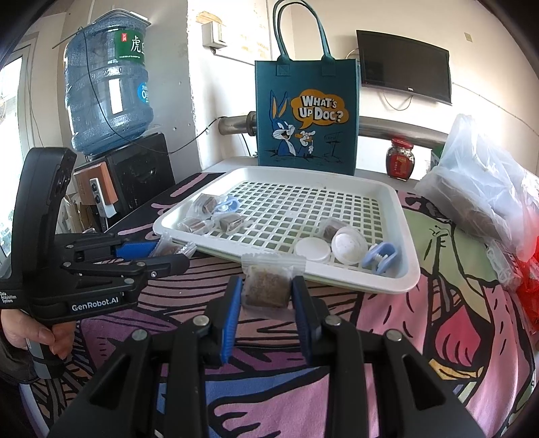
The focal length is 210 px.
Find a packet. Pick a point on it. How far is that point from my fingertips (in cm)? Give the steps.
Where the fingertips would meet: at (268, 284), depth ≈ 12.9 cm
Packet: at (266, 291), depth ≈ 11.4 cm
Forward = object depth - fingertip depth = 11.4 - 12.9 = -1.5 cm
Right of the fingertips ≈ -0.1 cm
Down from the fingertips ≈ 0.0 cm
Distance = sqrt(forward^2 + right^2 + down^2) = sqrt((-1.5)^2 + (-0.1)^2 + 0.0^2) = 1.5 cm
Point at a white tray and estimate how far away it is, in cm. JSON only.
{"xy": [287, 202], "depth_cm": 32.8}
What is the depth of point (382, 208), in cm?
30.0
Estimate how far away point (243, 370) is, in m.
0.13
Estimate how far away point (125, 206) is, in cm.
42.1
